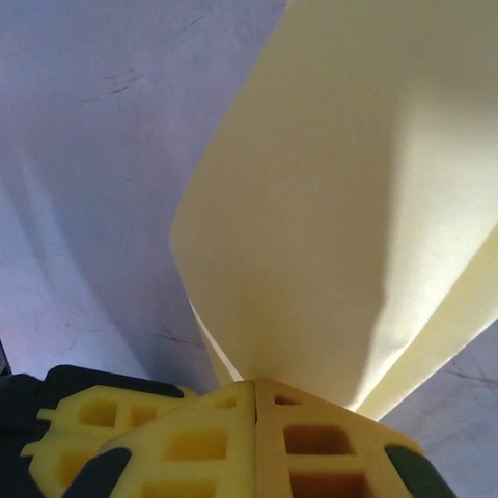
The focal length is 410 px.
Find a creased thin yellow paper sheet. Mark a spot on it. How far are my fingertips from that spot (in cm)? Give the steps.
Where the fingertips would meet: pixel (256, 404), depth ≈ 9.3 cm
Creased thin yellow paper sheet: pixel (384, 130), depth ≈ 6.7 cm
Ahead = object depth - fingertip depth = 6.7 - 9.3 = -2.6 cm
Right of the fingertips ≈ 2.1 cm
Down from the fingertips ≈ -5.5 cm
Straight-line distance = √(ahead² + right² + down²) = √((-2.6)² + 2.1² + (-5.5)²) = 6.4 cm
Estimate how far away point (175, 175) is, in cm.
11.7
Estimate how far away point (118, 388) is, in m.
0.118
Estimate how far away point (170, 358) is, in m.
0.139
